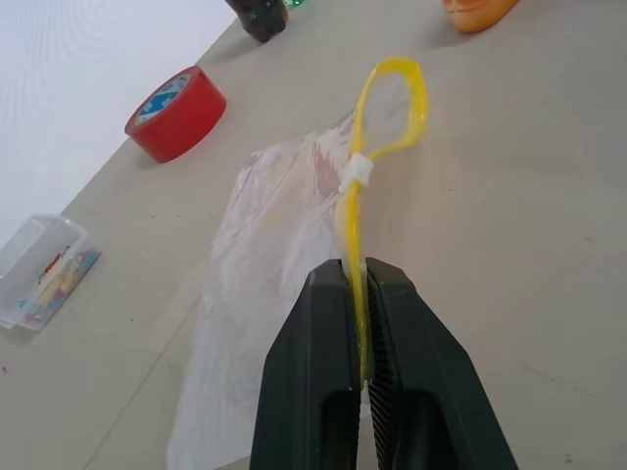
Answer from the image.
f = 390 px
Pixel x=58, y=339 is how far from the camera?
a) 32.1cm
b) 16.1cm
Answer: a
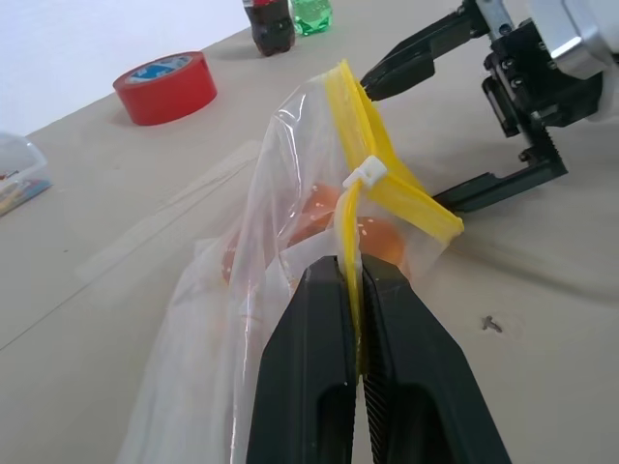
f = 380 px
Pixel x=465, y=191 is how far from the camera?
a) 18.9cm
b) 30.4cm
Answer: a
